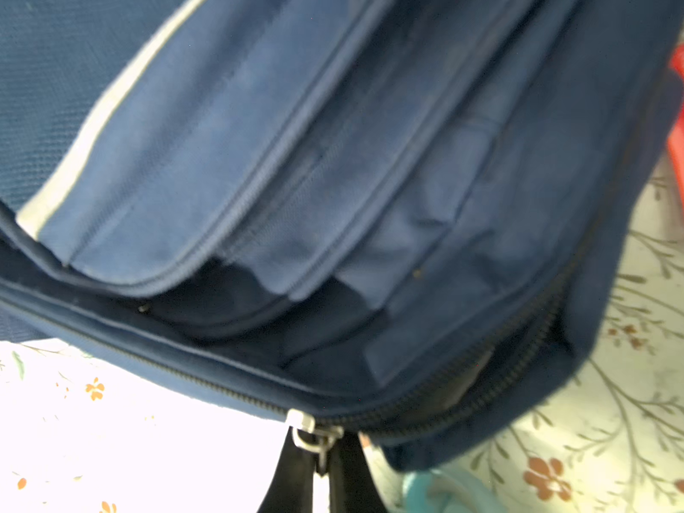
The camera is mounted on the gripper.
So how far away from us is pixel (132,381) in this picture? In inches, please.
7.0 inches.

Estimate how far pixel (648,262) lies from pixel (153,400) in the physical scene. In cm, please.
26.2 centimetres.

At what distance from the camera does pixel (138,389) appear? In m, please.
0.176 metres.

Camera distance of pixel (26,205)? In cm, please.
7.9 centimetres.

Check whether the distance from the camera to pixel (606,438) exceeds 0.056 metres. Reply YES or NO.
YES.

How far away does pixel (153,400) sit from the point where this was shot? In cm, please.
17.4 centimetres.

